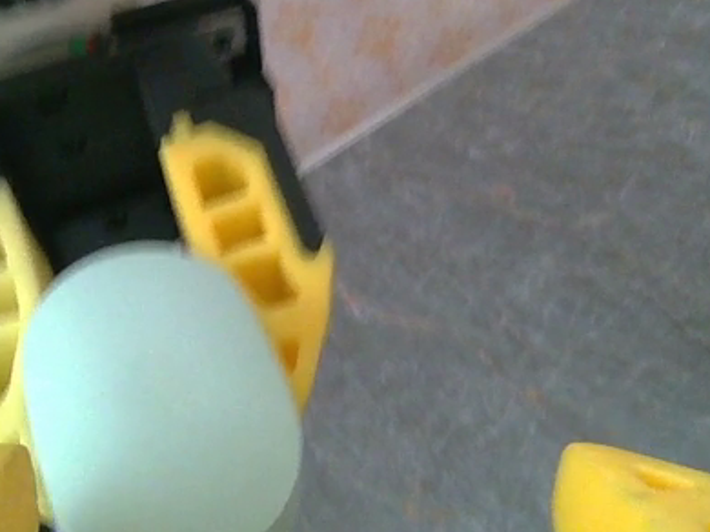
* **the case at 161,418 distance from lens:** 108 mm
* **pixel 110,405 depth estimate:** 108 mm
* **camera range to pixel 2,429:** 120 mm
